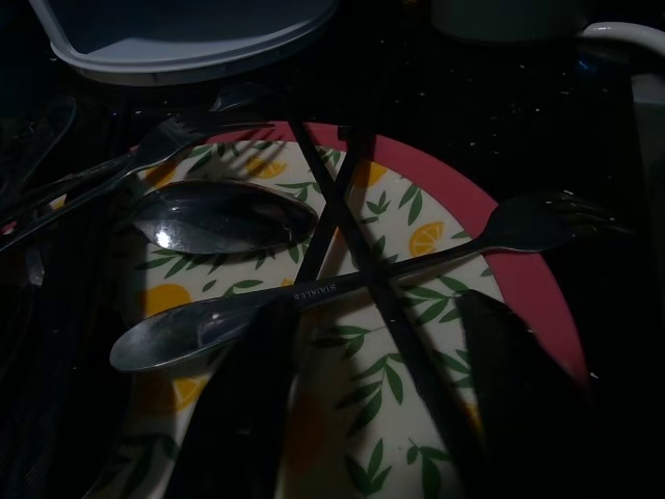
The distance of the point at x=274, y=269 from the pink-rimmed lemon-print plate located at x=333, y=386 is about 4.3 cm.
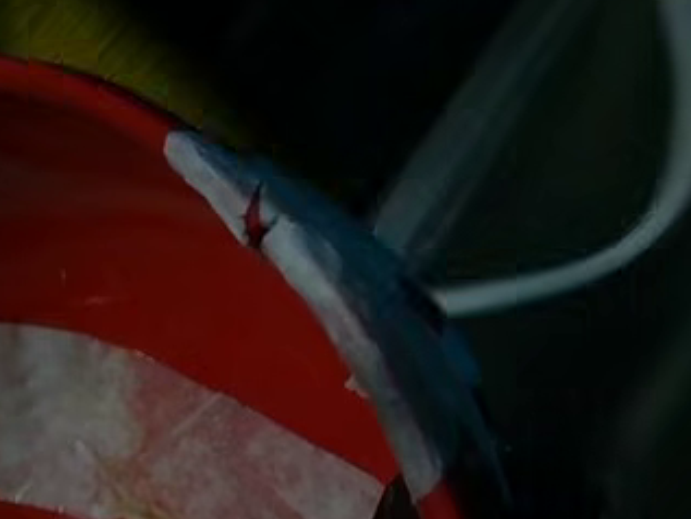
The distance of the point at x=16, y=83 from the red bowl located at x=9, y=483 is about 8.8 cm.
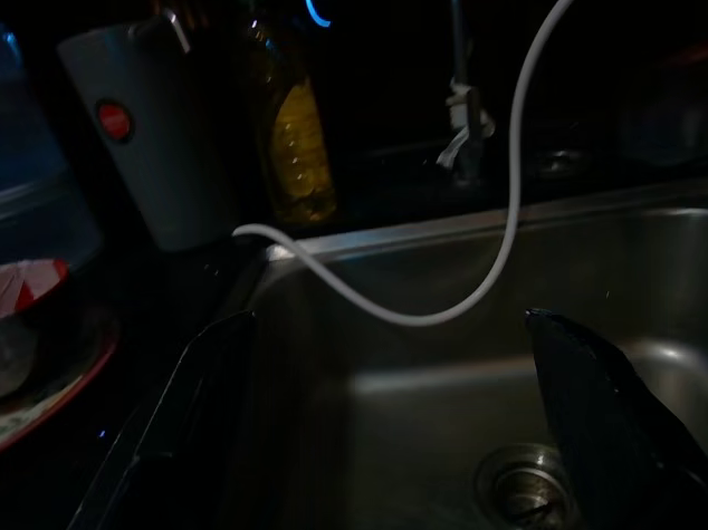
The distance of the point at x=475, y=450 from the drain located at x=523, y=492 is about 6.1 cm.
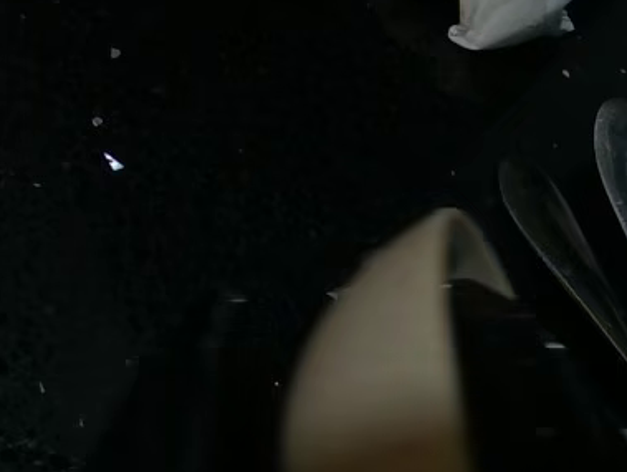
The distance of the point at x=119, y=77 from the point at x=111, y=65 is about 0.5 cm.
